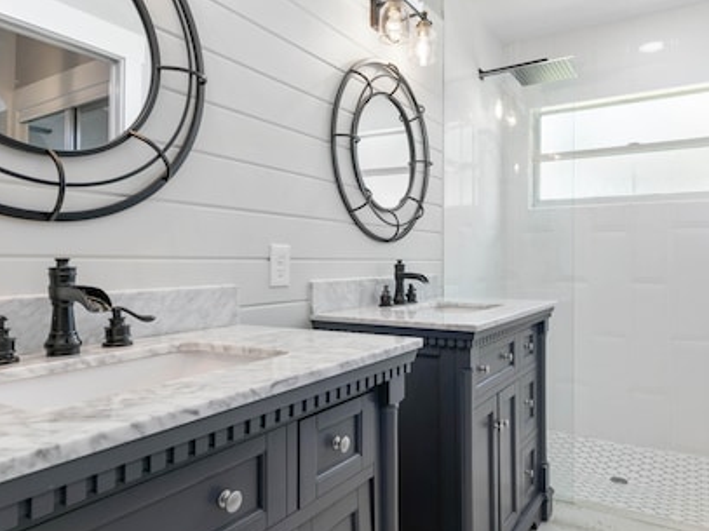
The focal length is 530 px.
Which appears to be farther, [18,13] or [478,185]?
[478,185]

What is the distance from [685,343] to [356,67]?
229 centimetres

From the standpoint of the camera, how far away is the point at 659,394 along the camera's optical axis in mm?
2885

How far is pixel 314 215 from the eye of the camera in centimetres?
174

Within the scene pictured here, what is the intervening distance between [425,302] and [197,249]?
1.20 metres

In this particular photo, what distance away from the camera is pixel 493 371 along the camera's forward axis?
1698mm

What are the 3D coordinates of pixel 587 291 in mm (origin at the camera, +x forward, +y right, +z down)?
(3066, 1362, 151)

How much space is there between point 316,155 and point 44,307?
96cm

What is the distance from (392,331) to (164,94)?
0.88 m

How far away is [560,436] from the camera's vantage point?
2445 mm

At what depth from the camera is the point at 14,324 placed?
3.25 ft

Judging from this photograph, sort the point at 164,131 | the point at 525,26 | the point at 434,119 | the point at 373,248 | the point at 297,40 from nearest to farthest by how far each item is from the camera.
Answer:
the point at 164,131, the point at 297,40, the point at 373,248, the point at 434,119, the point at 525,26

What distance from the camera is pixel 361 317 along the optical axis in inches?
64.2

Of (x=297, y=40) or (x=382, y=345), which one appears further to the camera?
(x=297, y=40)

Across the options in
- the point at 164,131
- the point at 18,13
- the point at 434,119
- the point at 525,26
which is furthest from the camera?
the point at 525,26

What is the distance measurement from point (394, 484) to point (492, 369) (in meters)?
0.68

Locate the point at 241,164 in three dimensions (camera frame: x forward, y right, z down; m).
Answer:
(1.47, -0.31, -0.28)

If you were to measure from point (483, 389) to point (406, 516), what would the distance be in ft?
1.47

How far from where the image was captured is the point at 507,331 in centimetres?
178

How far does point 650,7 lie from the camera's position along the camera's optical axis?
9.12 ft

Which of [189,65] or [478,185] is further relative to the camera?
[478,185]

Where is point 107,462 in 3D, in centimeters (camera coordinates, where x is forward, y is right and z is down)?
(57, -26, 20)

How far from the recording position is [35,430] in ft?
1.80
